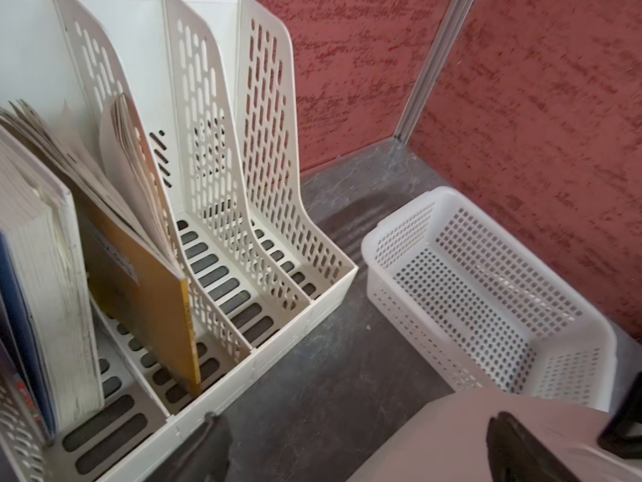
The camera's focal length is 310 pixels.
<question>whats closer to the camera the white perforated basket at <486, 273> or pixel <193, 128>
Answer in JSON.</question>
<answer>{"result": "pixel <193, 128>"}</answer>
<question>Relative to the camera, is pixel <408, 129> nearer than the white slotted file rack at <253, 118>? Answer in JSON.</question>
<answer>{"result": false}</answer>
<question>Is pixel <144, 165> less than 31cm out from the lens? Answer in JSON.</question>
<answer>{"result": true}</answer>
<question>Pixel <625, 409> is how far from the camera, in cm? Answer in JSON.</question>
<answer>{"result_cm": 19.9}</answer>
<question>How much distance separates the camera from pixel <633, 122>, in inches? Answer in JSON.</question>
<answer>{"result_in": 20.1}</answer>
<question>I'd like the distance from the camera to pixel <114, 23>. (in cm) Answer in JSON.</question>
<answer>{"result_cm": 29.9}</answer>
